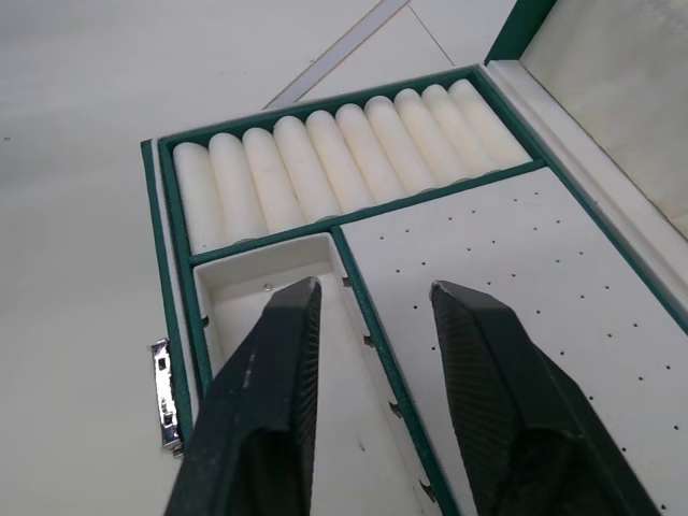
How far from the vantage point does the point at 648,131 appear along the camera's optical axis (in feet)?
0.524

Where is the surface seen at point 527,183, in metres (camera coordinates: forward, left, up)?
(0.162, -0.071, 0.028)

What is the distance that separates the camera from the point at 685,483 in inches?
4.22

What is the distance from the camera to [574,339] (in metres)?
0.130

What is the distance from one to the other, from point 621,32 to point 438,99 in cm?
7.4

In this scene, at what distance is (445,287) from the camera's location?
0.091m

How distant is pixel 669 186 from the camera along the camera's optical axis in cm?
15.6

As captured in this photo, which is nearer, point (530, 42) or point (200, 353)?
point (200, 353)

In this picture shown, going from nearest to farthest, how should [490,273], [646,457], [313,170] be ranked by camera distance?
[646,457]
[490,273]
[313,170]

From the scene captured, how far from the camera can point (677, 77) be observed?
14.7cm

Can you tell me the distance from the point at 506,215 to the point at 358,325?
2.66 inches

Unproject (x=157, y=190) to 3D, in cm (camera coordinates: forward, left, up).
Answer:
(16.1, 7.2, 2.5)

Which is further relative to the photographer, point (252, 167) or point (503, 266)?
point (252, 167)

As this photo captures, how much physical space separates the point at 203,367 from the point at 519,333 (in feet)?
0.312

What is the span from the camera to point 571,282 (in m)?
0.141

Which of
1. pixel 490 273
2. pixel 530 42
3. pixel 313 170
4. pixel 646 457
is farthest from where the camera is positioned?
pixel 530 42

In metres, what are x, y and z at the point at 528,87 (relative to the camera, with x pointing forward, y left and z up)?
(0.204, -0.091, 0.083)

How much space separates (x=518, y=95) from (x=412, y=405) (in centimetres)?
15.8

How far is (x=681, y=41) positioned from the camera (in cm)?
14.5

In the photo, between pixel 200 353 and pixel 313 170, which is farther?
pixel 313 170

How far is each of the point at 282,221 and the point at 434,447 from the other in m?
0.089

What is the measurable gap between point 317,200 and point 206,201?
0.041 metres

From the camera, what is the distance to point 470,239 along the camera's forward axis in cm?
14.6
